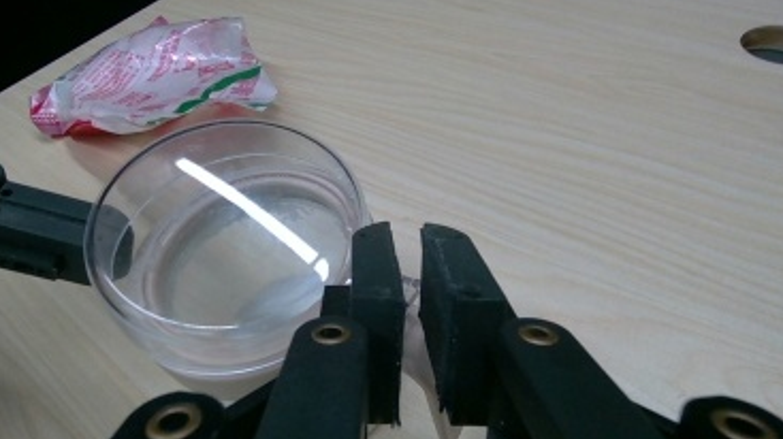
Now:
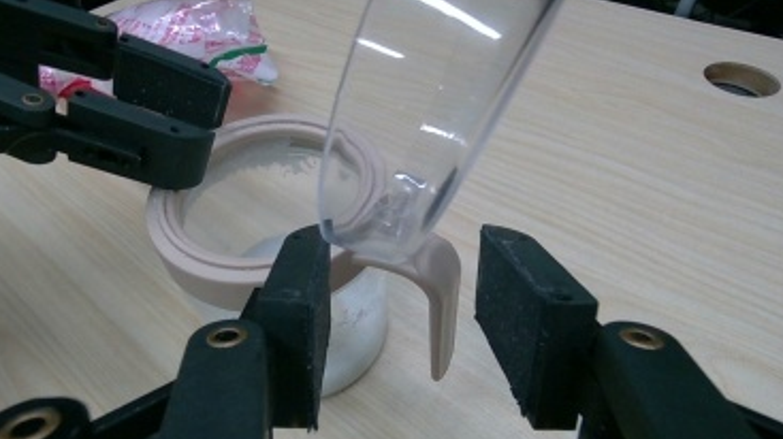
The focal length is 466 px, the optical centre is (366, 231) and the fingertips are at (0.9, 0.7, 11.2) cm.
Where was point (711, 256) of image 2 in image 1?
[757, 262]
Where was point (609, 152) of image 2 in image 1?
[635, 147]
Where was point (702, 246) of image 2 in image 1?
[746, 250]
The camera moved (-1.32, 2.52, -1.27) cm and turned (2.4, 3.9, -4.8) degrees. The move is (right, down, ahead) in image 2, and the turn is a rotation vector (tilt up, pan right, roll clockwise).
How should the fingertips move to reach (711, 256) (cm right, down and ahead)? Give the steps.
Same point in image 1: (757, 262)
Lens distortion: small
Without the rotation = (757, 262) rotated by (-2.4, -3.9, 4.8) degrees = (703, 309)
Parallax in y = 309 - 256 = 53 px
Pixels from centre = 309 - 231 = 78 px
Depth = (focal length · move down - pixels from centre · move ahead) / parallax = (466 · 2.52 - 78 · (-1.27)) / 53 = (1174.32 - (-99.06)) / 53 = 1273.38 / 53 = 24.0 cm
Right of the camera ≈ 18.0 cm
Down from the camera ≈ 1.3 cm
Offset = (right, down, depth) - fingertips = (18.0, 1.3, 24.0) - (0.9, 0.7, 11.2) = (17.1, 0.6, 12.8) cm
Is that point where the fingertips would close? no
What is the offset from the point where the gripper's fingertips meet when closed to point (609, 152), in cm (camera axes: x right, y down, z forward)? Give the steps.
Same point in image 1: (635, 147)
Lens distortion: small
Without the rotation = (635, 147) rotated by (-2.4, -3.9, 4.8) degrees = (598, 190)
Parallax in y = 190 - 152 = 38 px
Pixels from centre = 190 - 231 = -41 px
Depth = (focal length · move down - pixels from centre · move ahead) / parallax = (466 · 2.52 - (-41) · (-1.27)) / 38 = (1174.32 - 52.07) / 38 = 1122.25 / 38 = 29.5 cm
Right of the camera ≈ 15.5 cm
Down from the camera ≈ -5.1 cm
Offset = (right, down, depth) - fingertips = (15.5, -5.1, 29.5) - (0.9, 0.7, 11.2) = (14.6, -5.8, 18.3) cm
Is that point where the fingertips would close? no
